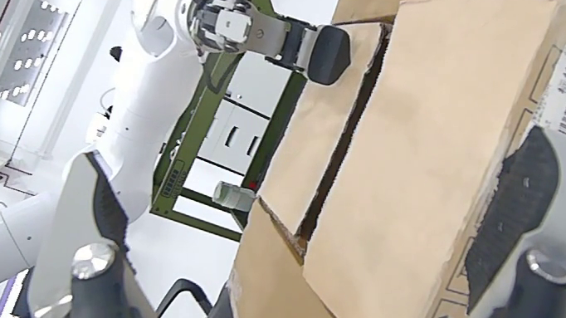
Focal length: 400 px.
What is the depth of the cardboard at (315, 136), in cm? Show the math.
Physical size ≈ 22.1 cm
Endpoints: (279, 221), (364, 24)
Size in the image = √((364 − 279)² + (221 − 24)²) = 215 px
Depth = focal length × physical size / size in the image = 400 × 22.1 / 215 = 41.1 cm
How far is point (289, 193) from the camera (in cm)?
41.3
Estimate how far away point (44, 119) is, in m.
6.085
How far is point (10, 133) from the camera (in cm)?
608.6
